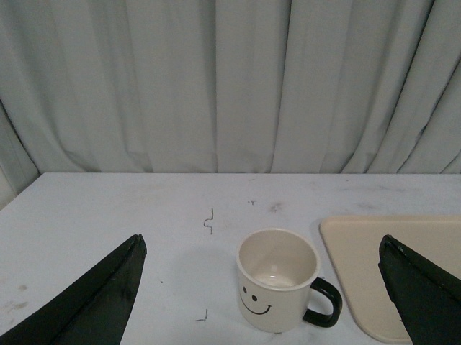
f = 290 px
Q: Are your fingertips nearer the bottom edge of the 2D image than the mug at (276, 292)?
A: no
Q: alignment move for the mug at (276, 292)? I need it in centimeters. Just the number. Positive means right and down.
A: 3.8, 17.6
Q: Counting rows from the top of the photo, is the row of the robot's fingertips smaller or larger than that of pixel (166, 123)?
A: larger
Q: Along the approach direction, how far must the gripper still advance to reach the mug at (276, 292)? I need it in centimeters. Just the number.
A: 11.4
